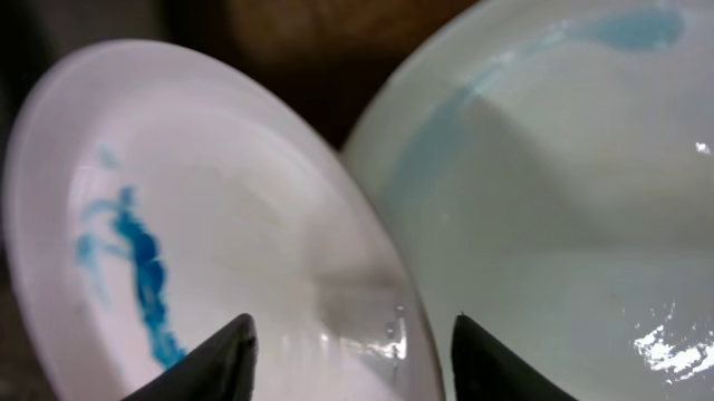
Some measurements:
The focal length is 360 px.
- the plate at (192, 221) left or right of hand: Left
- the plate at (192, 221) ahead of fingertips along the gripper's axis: 2 in
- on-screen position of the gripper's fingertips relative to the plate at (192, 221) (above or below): Below
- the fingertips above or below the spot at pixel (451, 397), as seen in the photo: Above
